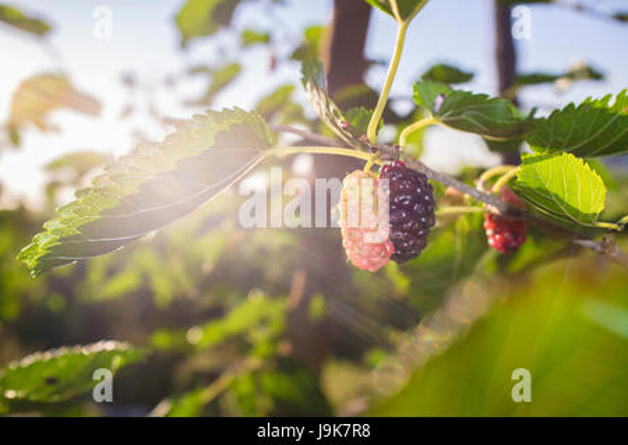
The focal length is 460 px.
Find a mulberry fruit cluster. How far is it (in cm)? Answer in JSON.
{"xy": [385, 215], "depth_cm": 11.3}
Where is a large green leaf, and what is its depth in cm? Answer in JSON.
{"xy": [152, 187], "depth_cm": 10.2}
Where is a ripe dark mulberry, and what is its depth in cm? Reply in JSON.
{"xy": [408, 209], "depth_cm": 11.1}
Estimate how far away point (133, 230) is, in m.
0.105
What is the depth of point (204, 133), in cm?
10.2
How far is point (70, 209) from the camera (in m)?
0.098
